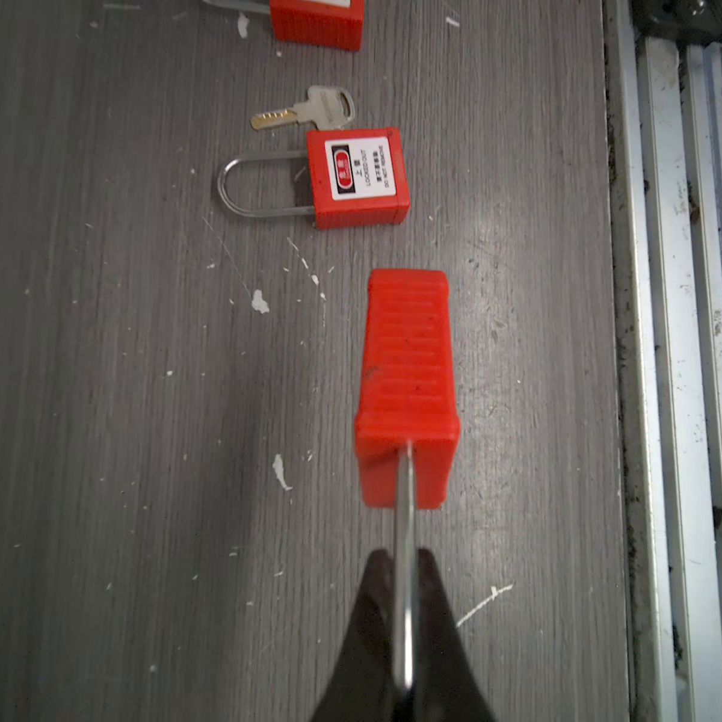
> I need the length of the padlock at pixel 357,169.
9.3 centimeters
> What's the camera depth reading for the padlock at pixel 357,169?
18.9 centimeters
